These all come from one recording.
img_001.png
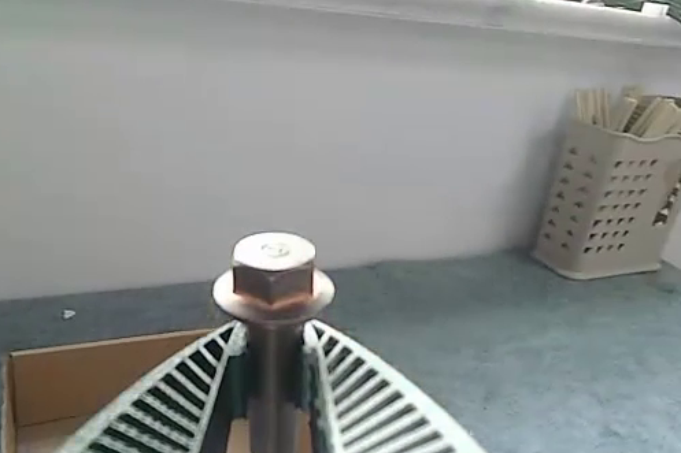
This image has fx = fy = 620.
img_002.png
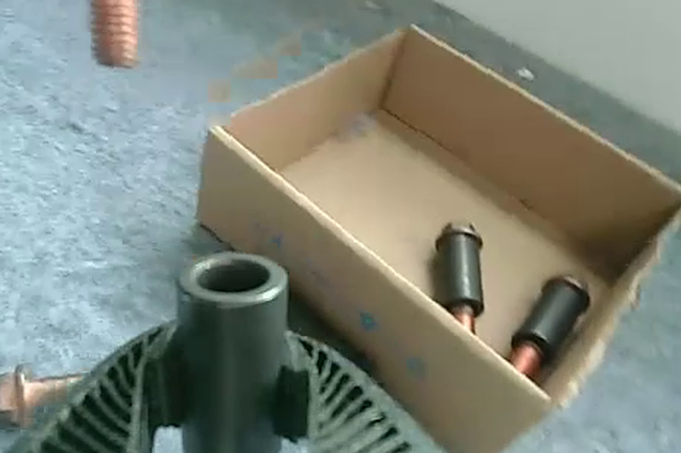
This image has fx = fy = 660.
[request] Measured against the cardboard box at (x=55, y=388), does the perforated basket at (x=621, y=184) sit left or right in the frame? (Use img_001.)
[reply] right
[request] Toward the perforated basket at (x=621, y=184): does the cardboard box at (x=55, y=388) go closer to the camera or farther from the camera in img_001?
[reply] farther
